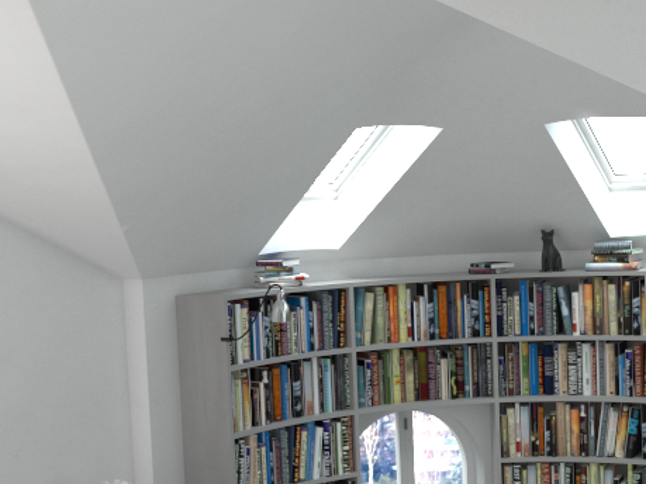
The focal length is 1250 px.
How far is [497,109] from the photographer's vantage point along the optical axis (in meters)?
6.66

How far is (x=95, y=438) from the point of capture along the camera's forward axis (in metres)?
6.64

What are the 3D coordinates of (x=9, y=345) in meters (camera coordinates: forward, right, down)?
(6.14, -1.53, 0.51)

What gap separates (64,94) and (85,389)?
8.06ft

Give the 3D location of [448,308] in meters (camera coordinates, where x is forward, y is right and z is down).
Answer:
(7.70, 0.78, 0.42)

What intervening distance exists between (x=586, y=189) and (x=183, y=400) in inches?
104

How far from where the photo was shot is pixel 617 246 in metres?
7.49

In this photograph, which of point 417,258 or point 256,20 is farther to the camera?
point 417,258

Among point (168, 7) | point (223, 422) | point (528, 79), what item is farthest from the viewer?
point (223, 422)

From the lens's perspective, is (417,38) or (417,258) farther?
(417,258)

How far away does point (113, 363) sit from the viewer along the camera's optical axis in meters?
6.77

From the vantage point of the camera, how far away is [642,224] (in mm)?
7587

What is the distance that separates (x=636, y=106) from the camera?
252 inches

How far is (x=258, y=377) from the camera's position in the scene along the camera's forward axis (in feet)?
23.5

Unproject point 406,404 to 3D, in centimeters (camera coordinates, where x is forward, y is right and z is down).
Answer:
(761, 51, 100)

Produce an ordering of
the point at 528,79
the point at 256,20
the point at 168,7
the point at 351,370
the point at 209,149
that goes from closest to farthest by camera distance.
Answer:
the point at 168,7 → the point at 256,20 → the point at 209,149 → the point at 528,79 → the point at 351,370

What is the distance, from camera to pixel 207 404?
22.8 ft

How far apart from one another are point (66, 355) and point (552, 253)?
3.02 metres

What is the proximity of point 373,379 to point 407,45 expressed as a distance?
250 centimetres

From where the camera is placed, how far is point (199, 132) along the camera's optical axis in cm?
545

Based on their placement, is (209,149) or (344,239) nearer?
(209,149)

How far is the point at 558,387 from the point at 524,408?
25 centimetres

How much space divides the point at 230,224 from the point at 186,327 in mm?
676
